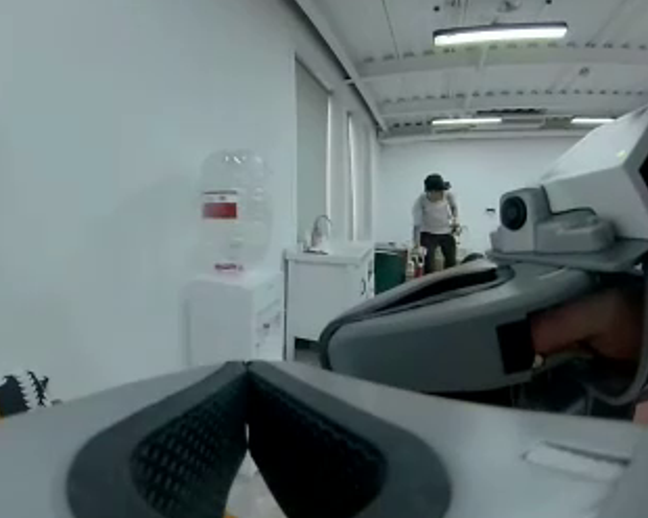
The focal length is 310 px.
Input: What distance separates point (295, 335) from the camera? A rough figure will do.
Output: 2.4 meters, roughly.
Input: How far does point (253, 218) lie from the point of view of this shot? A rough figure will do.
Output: Looks like 1.2 meters.
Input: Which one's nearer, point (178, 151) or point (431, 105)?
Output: Point (178, 151) is in front.
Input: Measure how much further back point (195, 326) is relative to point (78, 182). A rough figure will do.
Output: It's 0.5 meters farther away.
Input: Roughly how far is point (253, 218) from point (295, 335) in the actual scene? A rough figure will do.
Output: About 1.4 meters apart.
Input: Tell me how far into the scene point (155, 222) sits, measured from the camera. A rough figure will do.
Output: Approximately 1.0 meters.
